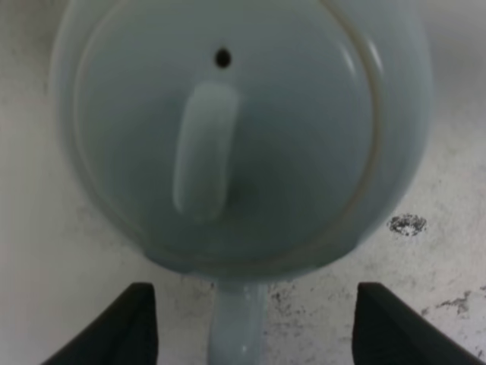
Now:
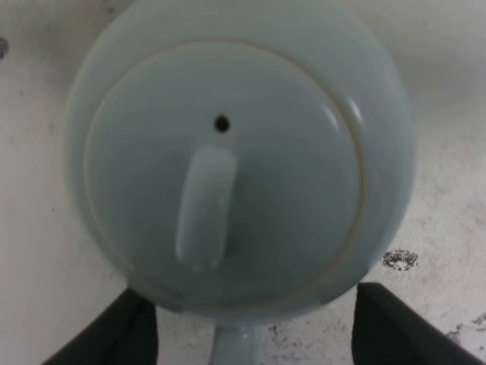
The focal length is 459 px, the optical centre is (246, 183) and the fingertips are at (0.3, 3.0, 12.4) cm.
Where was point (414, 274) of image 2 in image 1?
[422, 240]
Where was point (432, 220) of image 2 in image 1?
[442, 184]
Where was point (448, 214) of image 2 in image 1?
[459, 177]
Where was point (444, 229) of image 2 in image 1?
[454, 192]
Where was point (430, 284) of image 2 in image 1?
[438, 250]
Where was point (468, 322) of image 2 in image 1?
[476, 289]
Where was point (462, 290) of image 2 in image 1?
[471, 255]
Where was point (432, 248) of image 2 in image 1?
[441, 212]
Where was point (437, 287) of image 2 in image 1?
[445, 253]
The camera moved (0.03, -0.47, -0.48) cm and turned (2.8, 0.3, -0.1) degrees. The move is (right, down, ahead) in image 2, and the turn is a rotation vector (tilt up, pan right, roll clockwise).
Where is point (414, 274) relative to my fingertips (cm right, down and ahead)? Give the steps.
In image 1: (422, 240)
Lens distortion: small
Without the rotation = (422, 240) rotated by (-2.8, -0.3, 0.1) degrees = (420, 263)
Parallax in y = 263 − 274 = -11 px
Pixels from centre = 263 − 183 = 80 px
Depth = (focal length × move down − pixels from centre × move ahead) ÷ parallax = (459 × (-0.47) − 80 × (-0.48)) ÷ (-11) = (-215.73 − (-38.4)) ÷ (-11) = -177.33 ÷ (-11) = 16.1 cm
Right of the camera = (x − centre x) × depth ÷ focal length = (414 − 246) × 16.1 ÷ 459 = 5.9 cm
Down from the camera = (y − centre y) × depth ÷ focal length = (274 − 183) × 16.1 ÷ 459 = 3.2 cm
Offset = (right, down, depth) − fingertips = (5.9, 3.2, 16.1) − (0.3, 3.0, 12.4) = (5.6, 0.2, 3.7) cm
Between the fingers? no
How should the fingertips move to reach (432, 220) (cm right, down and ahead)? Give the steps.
In image 1: (442, 184)
Lens distortion: small
Without the rotation = (442, 184) rotated by (-2.8, -0.3, 0.1) degrees = (439, 207)
Parallax in y = 207 − 220 = -13 px
Pixels from centre = 207 − 183 = 24 px
Depth = (focal length × move down − pixels from centre × move ahead) ÷ parallax = (459 × (-0.47) − 24 × (-0.48)) ÷ (-13) = (-215.73 − (-11.52)) ÷ (-13) = -204.21 ÷ (-13) = 15.7 cm
Right of the camera = (x − centre x) × depth ÷ focal length = (432 − 246) × 15.7 ÷ 459 = 6.4 cm
Down from the camera = (y − centre y) × depth ÷ focal length = (220 − 183) × 15.7 ÷ 459 = 1.3 cm
Offset = (right, down, depth) − fingertips = (6.4, 1.3, 15.7) − (0.3, 3.0, 12.4) = (6.1, -1.7, 3.3) cm
Between the fingers? no
